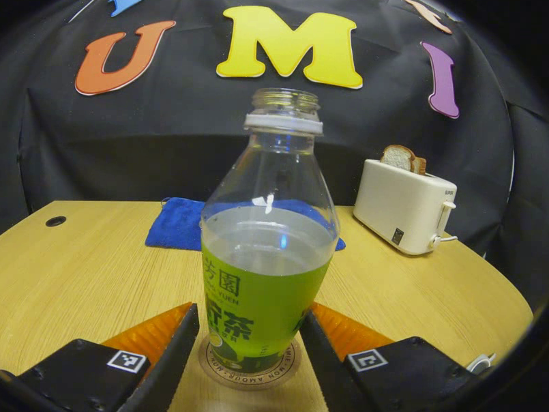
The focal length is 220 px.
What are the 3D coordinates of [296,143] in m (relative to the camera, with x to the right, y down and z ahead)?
(0.009, -0.029, 0.085)

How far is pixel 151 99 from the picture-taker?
14.49 inches

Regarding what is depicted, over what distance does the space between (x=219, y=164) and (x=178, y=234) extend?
0.678 feet

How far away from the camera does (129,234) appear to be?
11.67 inches

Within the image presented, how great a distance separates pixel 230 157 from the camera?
1.461 ft

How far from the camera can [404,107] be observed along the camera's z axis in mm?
427

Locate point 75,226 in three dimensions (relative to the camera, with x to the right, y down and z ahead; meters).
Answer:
(-0.369, 0.038, 0.279)

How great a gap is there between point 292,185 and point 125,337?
123 millimetres

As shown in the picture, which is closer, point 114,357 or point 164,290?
point 114,357

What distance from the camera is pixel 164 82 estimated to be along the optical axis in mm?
361

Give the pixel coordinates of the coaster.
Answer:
[249,372]

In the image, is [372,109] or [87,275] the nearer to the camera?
[87,275]

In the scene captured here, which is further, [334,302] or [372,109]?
[372,109]

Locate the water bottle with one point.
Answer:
(266, 254)

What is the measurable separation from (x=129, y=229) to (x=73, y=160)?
0.326m

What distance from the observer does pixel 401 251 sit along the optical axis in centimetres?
33.1

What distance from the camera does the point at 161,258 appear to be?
0.254 metres

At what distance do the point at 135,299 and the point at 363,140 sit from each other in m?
0.536

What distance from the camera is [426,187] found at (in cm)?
28.2
